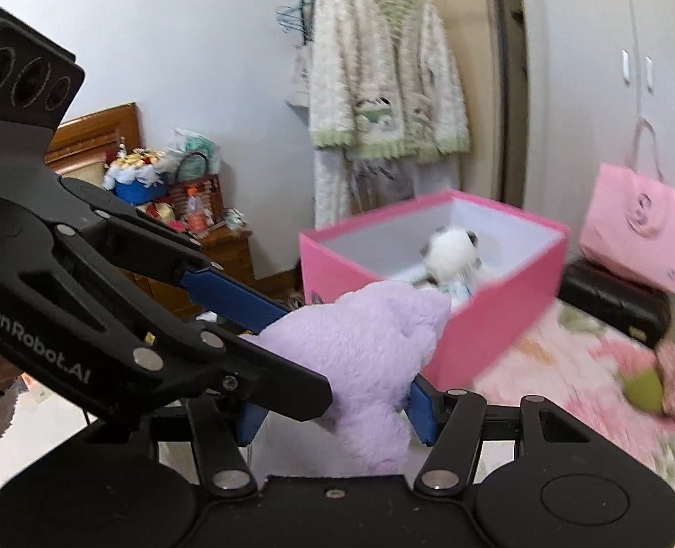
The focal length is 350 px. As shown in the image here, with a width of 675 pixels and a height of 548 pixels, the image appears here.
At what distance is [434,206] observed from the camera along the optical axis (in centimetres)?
50.0

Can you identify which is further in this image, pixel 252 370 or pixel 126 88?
pixel 126 88

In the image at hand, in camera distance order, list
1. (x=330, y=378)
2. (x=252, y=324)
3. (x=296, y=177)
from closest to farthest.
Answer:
1. (x=330, y=378)
2. (x=252, y=324)
3. (x=296, y=177)

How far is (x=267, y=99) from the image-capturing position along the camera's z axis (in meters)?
1.381

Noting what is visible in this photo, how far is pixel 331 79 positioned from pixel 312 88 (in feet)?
0.210

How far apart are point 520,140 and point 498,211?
0.872m

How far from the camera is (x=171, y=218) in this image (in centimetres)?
116.3

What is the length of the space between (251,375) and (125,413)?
0.036 m

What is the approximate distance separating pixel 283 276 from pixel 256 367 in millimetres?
1688

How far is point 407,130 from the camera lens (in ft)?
3.375

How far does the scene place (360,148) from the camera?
1.012m

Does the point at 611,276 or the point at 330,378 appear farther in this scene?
the point at 611,276

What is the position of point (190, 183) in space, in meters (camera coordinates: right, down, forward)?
(-0.553, -0.348, 1.239)

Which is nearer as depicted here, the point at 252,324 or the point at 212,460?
the point at 212,460

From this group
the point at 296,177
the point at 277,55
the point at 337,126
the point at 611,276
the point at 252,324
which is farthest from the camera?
the point at 296,177

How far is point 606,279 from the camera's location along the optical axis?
714 mm

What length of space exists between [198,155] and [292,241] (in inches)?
25.45

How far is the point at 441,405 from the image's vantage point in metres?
0.109

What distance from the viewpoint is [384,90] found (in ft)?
3.110

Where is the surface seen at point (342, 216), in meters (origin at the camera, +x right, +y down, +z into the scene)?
(0.014, -0.182, 1.126)

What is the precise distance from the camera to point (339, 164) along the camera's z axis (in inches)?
41.49

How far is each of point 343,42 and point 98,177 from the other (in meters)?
0.933

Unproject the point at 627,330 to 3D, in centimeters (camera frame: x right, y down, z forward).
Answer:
(69.7, 11.9, 63.9)
